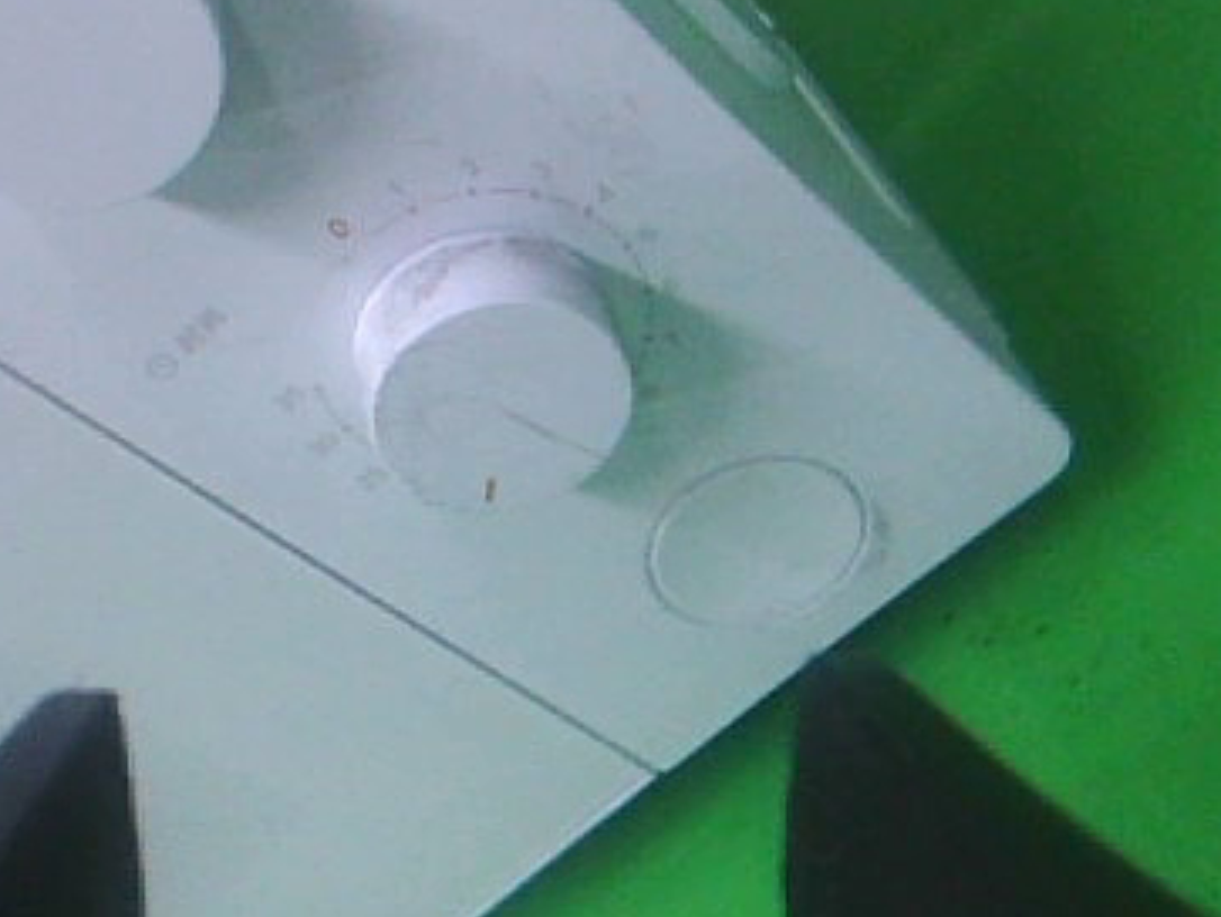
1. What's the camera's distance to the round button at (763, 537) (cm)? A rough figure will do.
around 27 cm
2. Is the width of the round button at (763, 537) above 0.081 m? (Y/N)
N
